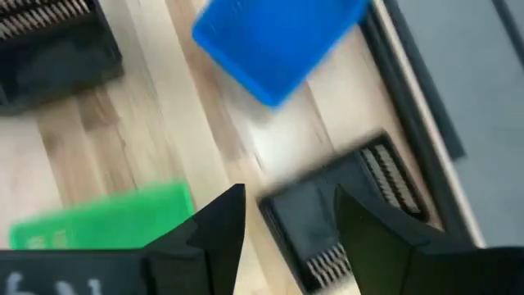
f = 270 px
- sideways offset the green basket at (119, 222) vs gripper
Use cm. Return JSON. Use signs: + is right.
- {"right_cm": -17.4}
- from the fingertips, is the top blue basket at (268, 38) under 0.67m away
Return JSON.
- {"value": true}
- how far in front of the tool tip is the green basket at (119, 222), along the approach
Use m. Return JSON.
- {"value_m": 0.153}
